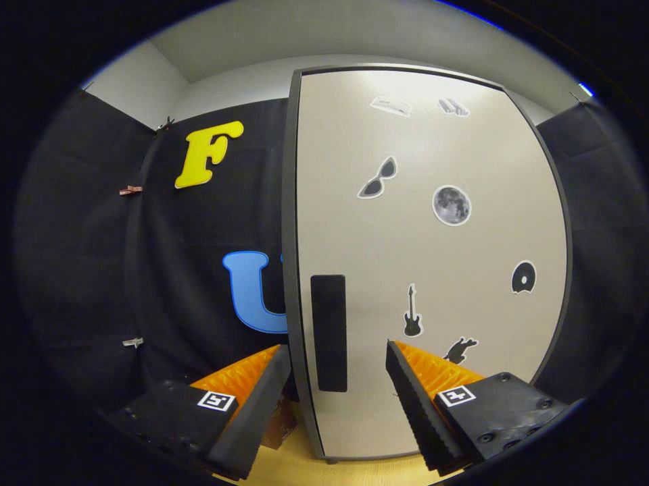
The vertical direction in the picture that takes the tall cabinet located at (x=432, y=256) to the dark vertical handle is down.
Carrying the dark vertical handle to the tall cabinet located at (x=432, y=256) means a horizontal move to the right in the frame.
